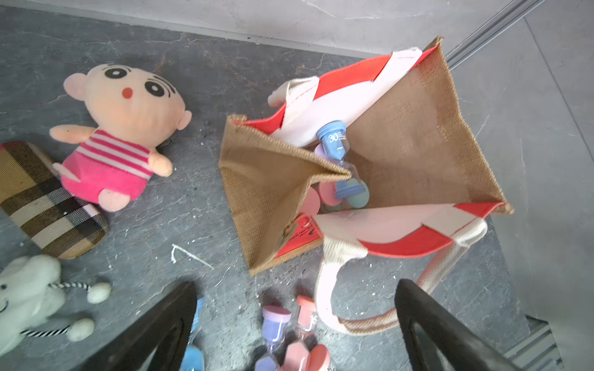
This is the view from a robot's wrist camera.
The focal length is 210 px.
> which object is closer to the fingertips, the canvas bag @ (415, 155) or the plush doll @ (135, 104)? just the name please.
the canvas bag
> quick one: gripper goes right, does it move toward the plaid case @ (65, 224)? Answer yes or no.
no
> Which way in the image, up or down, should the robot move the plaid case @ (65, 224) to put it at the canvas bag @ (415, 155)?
up
